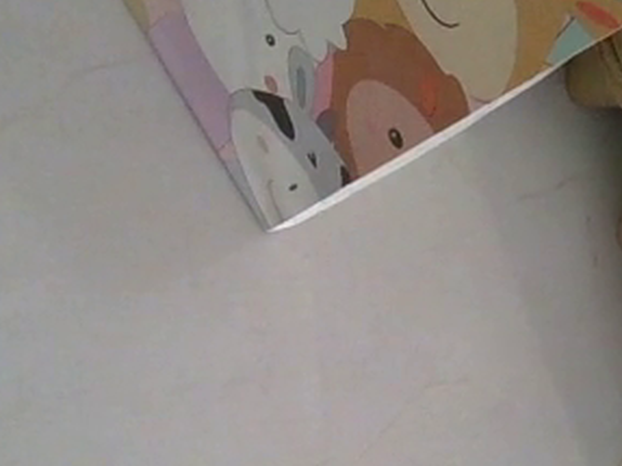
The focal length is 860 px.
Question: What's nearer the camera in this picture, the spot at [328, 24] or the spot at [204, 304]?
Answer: The spot at [328, 24]

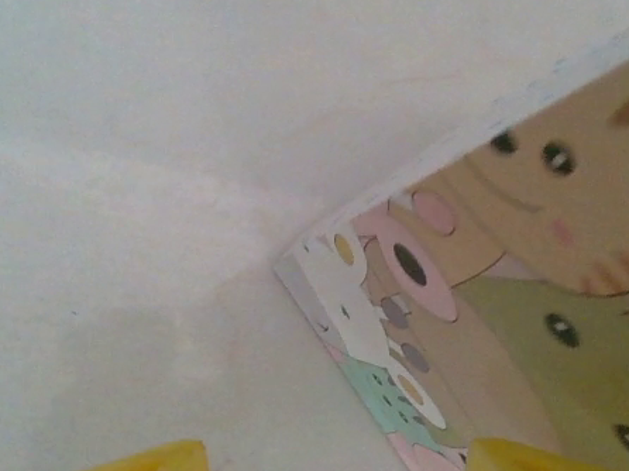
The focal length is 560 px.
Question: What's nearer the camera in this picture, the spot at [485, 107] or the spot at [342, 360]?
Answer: The spot at [342, 360]

